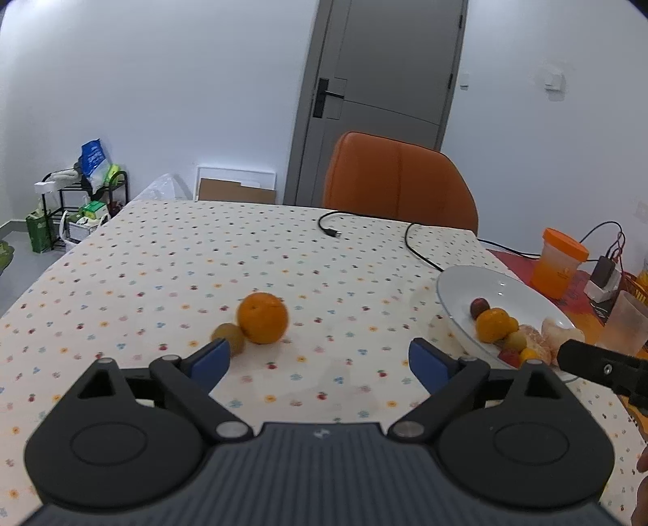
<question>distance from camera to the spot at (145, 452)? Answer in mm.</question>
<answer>I'd estimate 46 mm.</answer>
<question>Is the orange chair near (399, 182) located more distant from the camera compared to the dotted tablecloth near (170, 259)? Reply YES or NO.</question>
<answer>YES</answer>
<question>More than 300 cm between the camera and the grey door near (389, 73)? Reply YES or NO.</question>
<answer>NO</answer>
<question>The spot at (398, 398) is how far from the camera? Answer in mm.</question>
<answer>I'd say 207 mm.</answer>
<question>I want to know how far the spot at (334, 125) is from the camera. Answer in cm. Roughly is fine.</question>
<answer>Around 152 cm.</answer>
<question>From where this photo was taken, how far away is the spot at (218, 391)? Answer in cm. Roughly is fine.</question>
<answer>The spot at (218, 391) sits about 19 cm away.</answer>
